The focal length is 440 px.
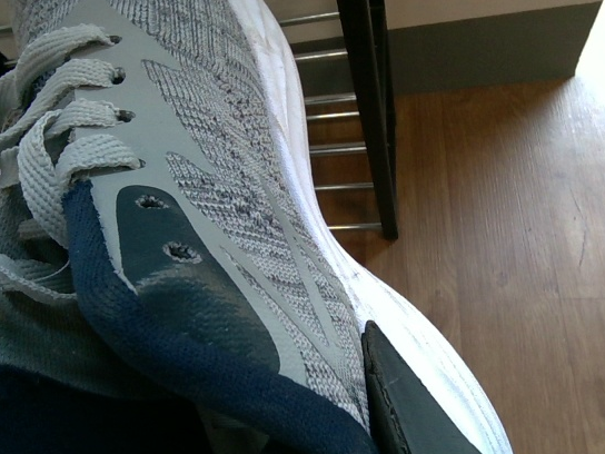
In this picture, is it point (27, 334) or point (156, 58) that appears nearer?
point (27, 334)

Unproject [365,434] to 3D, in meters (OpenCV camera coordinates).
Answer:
(0.009, 0.031, 0.064)

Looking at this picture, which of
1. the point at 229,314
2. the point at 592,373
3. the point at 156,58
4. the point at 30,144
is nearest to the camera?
the point at 229,314

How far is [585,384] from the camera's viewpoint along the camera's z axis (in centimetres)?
49.2

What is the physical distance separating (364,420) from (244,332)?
0.025 meters

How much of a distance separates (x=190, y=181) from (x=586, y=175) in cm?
65.1

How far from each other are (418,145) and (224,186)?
0.618 meters

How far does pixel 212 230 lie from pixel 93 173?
0.023 metres

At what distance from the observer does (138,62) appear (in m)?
0.106

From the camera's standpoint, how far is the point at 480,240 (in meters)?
0.585

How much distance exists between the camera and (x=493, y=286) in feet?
1.834

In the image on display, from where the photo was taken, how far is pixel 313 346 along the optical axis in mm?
71

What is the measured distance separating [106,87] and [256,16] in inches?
3.07

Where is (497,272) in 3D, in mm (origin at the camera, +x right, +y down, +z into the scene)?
(254, 59, 565)

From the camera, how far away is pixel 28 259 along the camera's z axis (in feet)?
0.308

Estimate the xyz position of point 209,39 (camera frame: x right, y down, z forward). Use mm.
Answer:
(-26, -52, 124)

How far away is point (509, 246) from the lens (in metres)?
0.574

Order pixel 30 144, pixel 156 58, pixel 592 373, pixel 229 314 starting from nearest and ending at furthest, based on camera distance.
1. pixel 229 314
2. pixel 30 144
3. pixel 156 58
4. pixel 592 373

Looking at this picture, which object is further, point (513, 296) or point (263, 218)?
point (513, 296)

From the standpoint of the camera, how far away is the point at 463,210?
0.608 metres

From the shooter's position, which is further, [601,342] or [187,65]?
[601,342]

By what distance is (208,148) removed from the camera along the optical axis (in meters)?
0.093
